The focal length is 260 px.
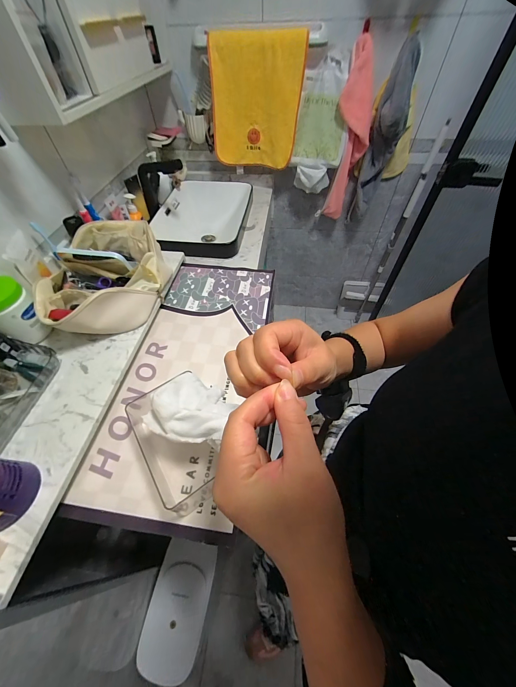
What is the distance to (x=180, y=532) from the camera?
0.36m

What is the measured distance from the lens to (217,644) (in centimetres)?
81.1

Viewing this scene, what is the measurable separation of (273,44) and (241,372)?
3.114 feet

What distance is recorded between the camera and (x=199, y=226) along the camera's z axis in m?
0.98

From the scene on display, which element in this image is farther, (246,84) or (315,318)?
(315,318)

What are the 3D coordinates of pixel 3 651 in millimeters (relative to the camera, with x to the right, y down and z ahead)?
(-302, 365, 303)

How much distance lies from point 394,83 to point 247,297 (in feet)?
2.42

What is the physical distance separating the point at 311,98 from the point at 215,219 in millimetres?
470

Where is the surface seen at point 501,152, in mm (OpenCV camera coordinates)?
(701, -550, 738)

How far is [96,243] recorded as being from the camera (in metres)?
0.60

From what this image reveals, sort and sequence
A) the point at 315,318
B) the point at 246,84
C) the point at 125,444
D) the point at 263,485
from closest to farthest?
the point at 263,485, the point at 125,444, the point at 246,84, the point at 315,318

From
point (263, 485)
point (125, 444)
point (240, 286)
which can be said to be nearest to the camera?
point (263, 485)

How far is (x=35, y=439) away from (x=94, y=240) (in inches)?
17.23

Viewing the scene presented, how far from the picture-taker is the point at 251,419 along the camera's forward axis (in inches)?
6.17

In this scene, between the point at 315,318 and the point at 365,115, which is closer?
the point at 365,115

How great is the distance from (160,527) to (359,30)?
116.7 cm

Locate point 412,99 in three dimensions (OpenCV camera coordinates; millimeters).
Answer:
(447, -705, 740)

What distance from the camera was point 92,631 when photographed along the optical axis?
467 mm

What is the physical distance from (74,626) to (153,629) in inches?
12.81

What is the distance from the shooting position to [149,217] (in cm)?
87.8

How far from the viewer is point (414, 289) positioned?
118.8cm

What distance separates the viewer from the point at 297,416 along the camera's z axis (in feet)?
0.51

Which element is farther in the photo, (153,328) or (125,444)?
(153,328)
